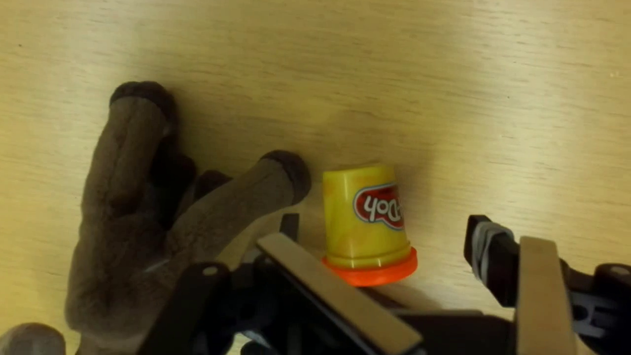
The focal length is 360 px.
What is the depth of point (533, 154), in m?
0.199
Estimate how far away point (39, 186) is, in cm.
23.9
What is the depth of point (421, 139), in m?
0.204
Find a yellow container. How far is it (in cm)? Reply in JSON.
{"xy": [371, 254], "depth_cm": 18.1}
